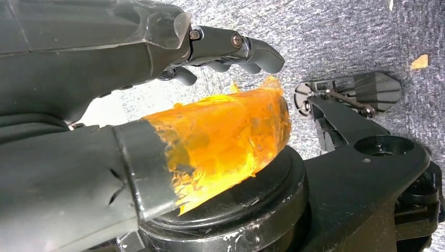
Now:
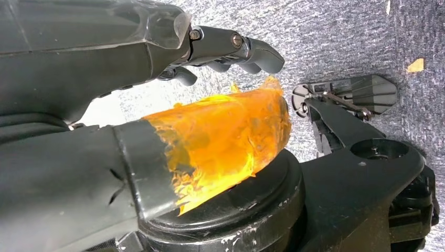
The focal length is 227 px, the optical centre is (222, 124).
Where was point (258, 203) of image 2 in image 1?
[261, 200]
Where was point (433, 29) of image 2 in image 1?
[437, 25]
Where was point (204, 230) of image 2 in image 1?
[206, 227]
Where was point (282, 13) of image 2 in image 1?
[284, 11]
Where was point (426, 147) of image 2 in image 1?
[431, 145]
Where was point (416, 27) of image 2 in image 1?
[420, 23]
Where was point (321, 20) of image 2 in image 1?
[323, 18]
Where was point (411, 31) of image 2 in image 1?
[415, 27]
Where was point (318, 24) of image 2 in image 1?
[320, 21]
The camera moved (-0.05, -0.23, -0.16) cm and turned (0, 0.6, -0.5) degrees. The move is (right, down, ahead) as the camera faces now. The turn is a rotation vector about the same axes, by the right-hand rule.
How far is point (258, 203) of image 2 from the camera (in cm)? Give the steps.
In image 1: (261, 200)
Lens distortion: small
With the camera's turn undone = (261, 200) rotated by (0, -0.6, 0.5) degrees = (258, 200)
Parallax in y = 200 - 203 = -3 px, too small to triangulate
Depth by eye ≈ 11.3 cm
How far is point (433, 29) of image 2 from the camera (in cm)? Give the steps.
In image 1: (437, 25)
Lens distortion: small
With the camera's turn undone = (437, 25) rotated by (0, -0.6, 0.5) degrees = (433, 28)
Parallax in y = 28 - 29 = -1 px, too small to triangulate
Depth by eye ≈ 42.3 cm
